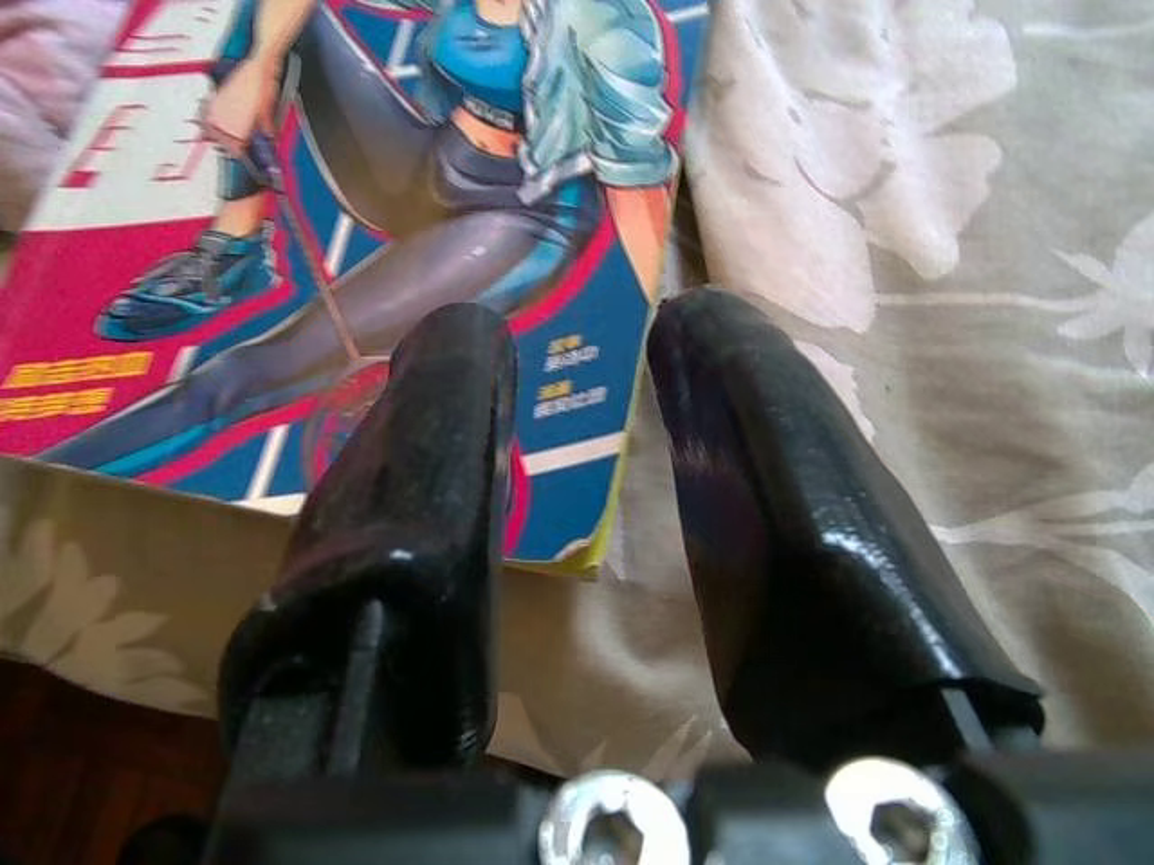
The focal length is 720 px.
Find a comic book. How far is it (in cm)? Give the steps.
Pixel: (294, 175)
Opposite edges: (56, 173), (654, 289)
Span in pixels = √((654 - 56)² + (289 - 173)²) = 609 px
Actual span ≈ 14.4 cm
Depth = focal length · actual span / span in pixels = 720 · 14.4 / 609 = 17.0 cm
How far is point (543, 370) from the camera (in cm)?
15.2
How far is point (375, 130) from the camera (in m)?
0.174
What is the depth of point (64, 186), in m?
0.171
